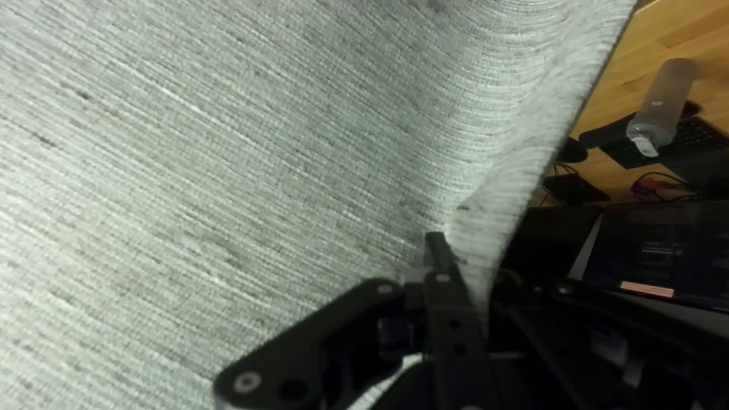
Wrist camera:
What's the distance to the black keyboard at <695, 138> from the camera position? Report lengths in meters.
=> The black keyboard at <695, 138> sits about 1.215 m away.
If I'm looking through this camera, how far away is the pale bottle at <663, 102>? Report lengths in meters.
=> 0.973 m, roughly.
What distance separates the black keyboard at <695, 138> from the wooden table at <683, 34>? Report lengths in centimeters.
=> About 41.7 cm.
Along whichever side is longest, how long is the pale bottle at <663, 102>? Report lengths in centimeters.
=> 24.5 cm.
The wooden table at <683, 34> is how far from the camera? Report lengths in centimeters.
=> About 93.6 cm from the camera.
